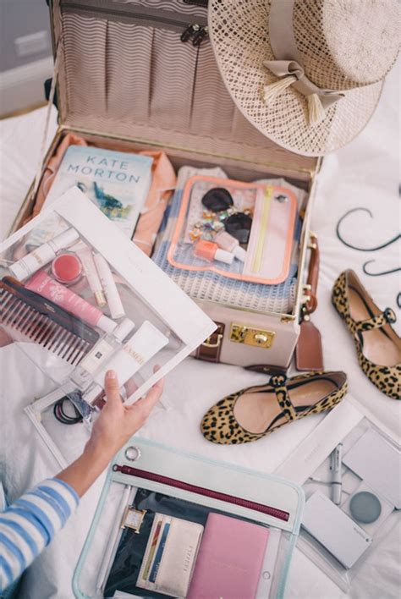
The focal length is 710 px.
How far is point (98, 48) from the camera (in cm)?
113.5
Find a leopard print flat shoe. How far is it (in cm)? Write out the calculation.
Position in the image: (271, 407)
Edges: (202, 431), (346, 380)
Size in the image = √((346 − 202)² + (431 − 380)²) = 153 px
Physical size ≈ 24.2 cm
Depth = focal length × physical size ÷ size in the image = 710 × 24.2 ÷ 153 = 112.3 cm
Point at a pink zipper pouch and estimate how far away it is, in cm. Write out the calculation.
Position in the image: (220, 243)
Edges: (174, 228), (293, 234)
Size in the image = √((293 − 174)² + (234 − 228)²) = 119 px
Physical size ≈ 19.1 cm
Depth = focal length × physical size ÷ size in the image = 710 × 19.1 ÷ 119 = 114.0 cm
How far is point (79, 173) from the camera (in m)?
1.182
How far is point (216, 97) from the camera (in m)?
1.168
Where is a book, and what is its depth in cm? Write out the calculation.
Position in the image: (102, 185)
Edges: (46, 198), (151, 174)
Size in the image = √((151 − 46)² + (198 − 174)²) = 108 px
Physical size ≈ 17.9 cm
Depth = focal length × physical size ÷ size in the image = 710 × 17.9 ÷ 108 = 117.7 cm
